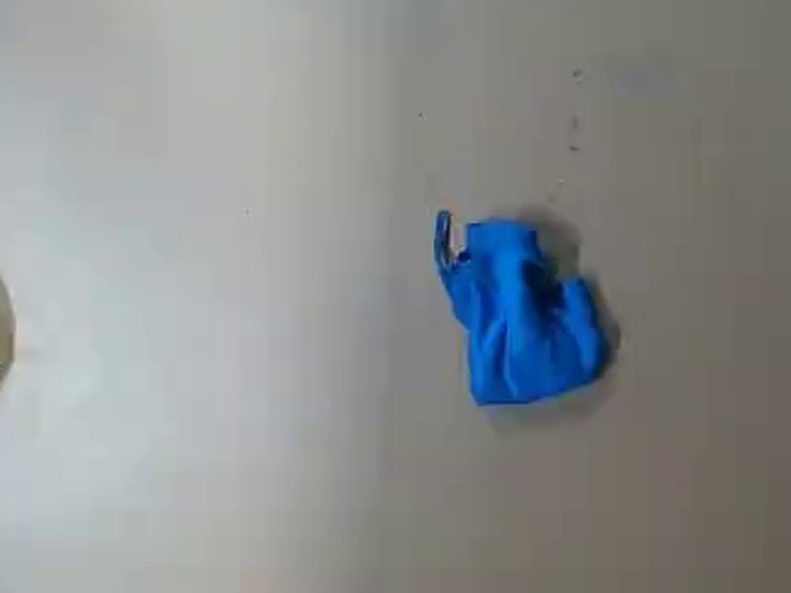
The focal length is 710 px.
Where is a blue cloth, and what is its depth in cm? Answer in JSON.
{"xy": [533, 334], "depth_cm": 53.3}
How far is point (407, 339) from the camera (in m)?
0.57
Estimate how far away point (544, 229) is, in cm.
55.7
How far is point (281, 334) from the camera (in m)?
0.57
